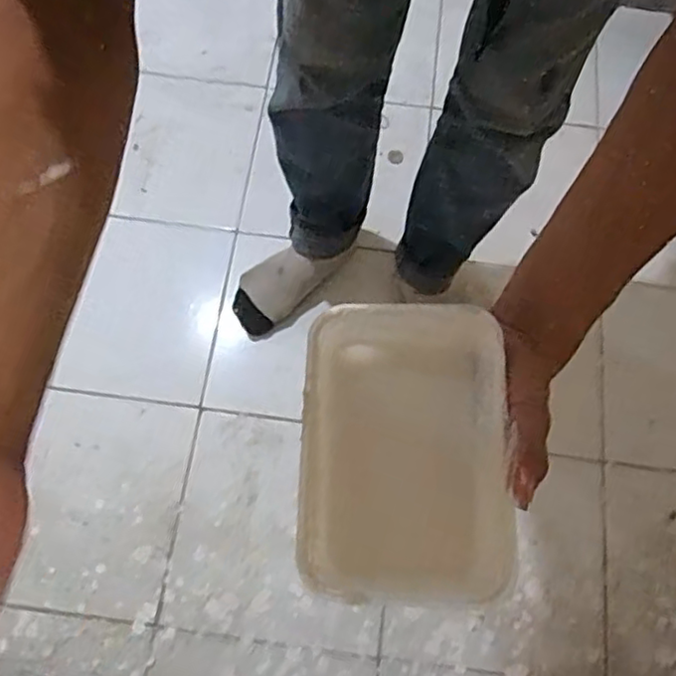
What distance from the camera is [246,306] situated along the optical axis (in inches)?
39.13

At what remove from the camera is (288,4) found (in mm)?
671

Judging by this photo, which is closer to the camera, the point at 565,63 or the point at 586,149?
the point at 565,63

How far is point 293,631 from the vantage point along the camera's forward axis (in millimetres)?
859

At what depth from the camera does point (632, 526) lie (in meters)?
0.910

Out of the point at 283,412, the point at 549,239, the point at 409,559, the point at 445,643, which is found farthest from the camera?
the point at 283,412

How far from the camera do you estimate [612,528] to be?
2.984 ft

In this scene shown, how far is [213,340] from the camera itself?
0.998 metres

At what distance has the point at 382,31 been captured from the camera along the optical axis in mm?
658

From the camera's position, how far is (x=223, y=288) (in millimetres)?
1024

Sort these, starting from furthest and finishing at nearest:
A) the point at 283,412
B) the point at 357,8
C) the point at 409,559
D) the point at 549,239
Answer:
1. the point at 283,412
2. the point at 357,8
3. the point at 549,239
4. the point at 409,559

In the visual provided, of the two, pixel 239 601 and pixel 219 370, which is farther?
pixel 219 370

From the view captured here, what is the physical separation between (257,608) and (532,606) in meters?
0.361

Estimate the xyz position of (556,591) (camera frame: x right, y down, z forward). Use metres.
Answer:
(0.289, 0.337, 0.878)

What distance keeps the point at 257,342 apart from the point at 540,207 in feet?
1.878

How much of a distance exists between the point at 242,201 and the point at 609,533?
74.4 centimetres

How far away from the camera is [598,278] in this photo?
39.4 cm

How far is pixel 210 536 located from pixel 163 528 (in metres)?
0.064

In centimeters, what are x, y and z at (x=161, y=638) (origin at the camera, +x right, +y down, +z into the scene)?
(-22.5, 38.3, 84.4)

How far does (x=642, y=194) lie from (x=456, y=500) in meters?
0.206

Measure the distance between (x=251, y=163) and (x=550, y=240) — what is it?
780 mm

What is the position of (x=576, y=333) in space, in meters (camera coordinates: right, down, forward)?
(0.143, -0.003, 0.398)

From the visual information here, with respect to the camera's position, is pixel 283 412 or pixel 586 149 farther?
pixel 586 149
